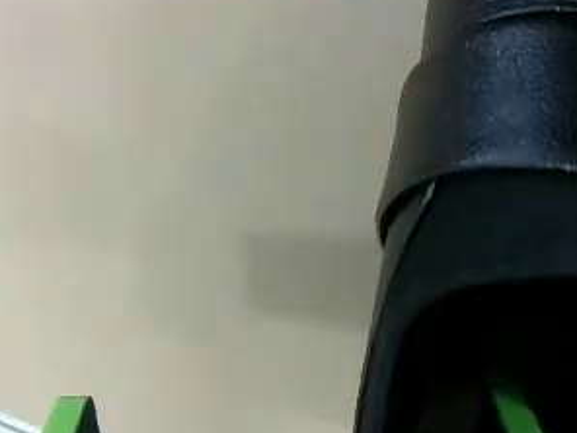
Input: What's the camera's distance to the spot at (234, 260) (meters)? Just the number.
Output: 0.214
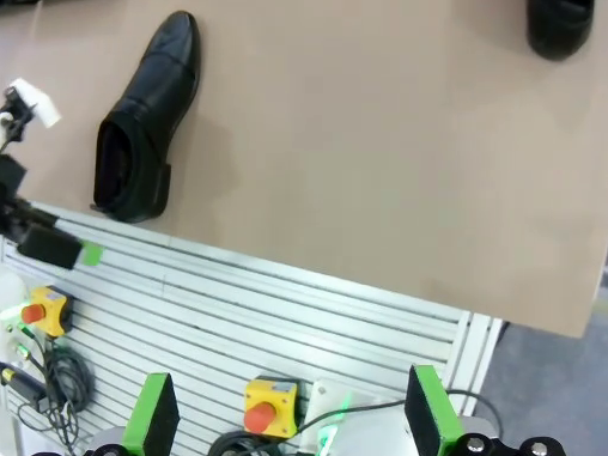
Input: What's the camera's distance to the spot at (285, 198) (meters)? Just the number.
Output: 0.497
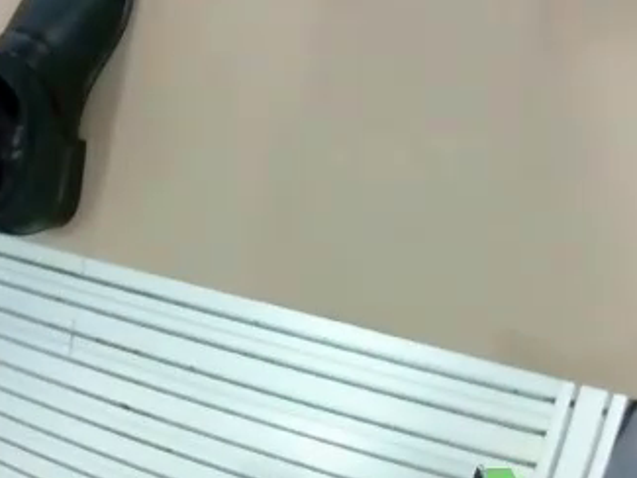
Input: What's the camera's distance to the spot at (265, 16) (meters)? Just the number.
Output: 0.491
